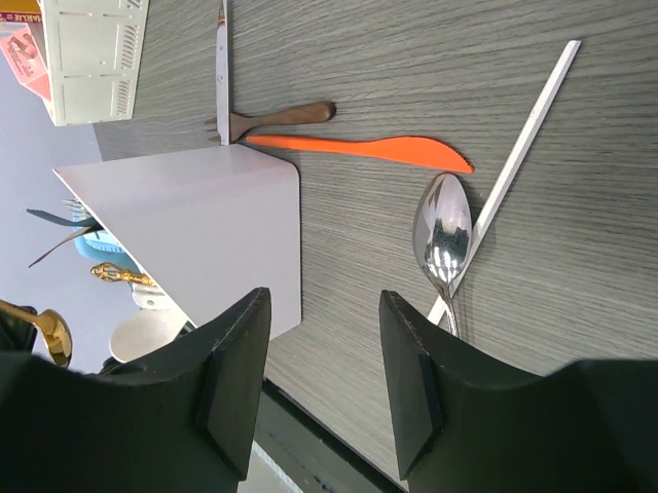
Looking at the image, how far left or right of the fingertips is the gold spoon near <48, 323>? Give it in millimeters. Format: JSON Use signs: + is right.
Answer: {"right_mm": -188}
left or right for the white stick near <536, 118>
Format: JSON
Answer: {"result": "right"}
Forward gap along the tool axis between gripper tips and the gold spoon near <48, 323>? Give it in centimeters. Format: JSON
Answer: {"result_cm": 5.0}
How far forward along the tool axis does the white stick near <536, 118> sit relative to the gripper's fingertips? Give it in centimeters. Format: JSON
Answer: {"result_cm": 5.5}
